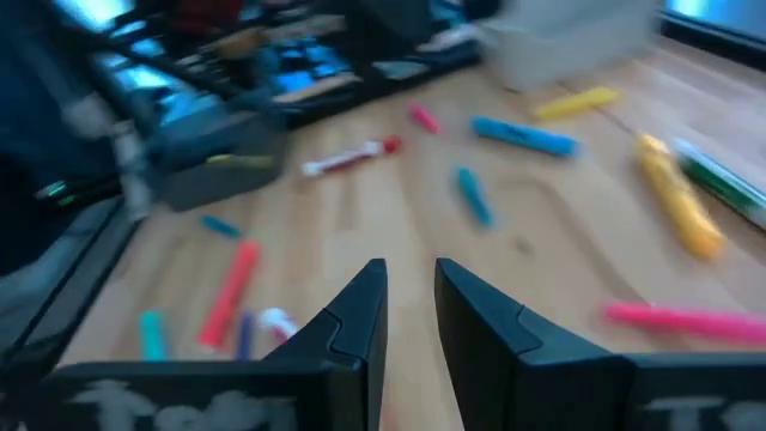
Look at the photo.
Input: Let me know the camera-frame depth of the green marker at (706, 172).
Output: roughly 278 mm
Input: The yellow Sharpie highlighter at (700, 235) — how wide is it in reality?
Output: roughly 20 mm
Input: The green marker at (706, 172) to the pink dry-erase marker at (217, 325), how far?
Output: roughly 398 mm
